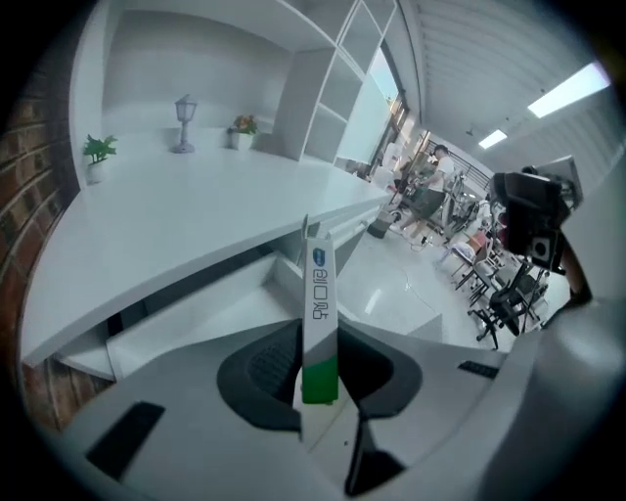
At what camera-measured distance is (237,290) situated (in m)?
0.262

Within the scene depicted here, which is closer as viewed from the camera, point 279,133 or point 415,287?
point 279,133

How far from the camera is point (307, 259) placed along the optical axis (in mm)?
103

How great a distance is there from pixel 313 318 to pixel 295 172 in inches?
16.79

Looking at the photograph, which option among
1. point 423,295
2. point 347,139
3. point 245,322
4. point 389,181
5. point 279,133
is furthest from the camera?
point 389,181

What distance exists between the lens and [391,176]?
2.201 meters

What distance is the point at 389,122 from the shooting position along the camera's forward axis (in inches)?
90.83

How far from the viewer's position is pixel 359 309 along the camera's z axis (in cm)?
105.3

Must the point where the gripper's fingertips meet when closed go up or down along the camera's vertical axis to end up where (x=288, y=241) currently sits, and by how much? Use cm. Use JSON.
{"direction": "up", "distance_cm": 7.1}

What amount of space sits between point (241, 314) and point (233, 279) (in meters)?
0.082

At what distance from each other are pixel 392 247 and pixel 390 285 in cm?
78.8

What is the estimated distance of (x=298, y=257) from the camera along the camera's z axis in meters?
0.311

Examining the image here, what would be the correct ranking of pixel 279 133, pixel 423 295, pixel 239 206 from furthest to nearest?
1. pixel 423 295
2. pixel 279 133
3. pixel 239 206

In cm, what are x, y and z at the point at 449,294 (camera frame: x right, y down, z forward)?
(184.8, 61.4, 157.9)

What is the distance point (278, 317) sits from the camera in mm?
286

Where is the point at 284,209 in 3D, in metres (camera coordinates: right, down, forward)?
(-0.046, -0.059, 0.211)

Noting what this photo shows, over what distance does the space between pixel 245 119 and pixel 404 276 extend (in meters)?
1.886

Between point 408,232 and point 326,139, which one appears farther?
point 408,232

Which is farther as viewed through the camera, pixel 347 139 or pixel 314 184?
pixel 347 139

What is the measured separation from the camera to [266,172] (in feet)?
1.104

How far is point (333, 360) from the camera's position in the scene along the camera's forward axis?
3.09 inches

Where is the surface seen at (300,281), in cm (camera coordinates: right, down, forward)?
(-3.0, 6.4, 29.2)

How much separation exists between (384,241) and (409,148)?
2.873 metres

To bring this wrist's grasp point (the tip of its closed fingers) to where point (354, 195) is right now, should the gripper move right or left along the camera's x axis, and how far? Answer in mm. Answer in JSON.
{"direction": "right", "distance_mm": 104}

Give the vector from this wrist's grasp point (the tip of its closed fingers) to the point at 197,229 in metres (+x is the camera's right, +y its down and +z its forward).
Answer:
(-0.132, -0.075, 0.020)

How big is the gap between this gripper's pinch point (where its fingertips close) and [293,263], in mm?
214

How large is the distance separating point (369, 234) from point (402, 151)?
1.690 metres
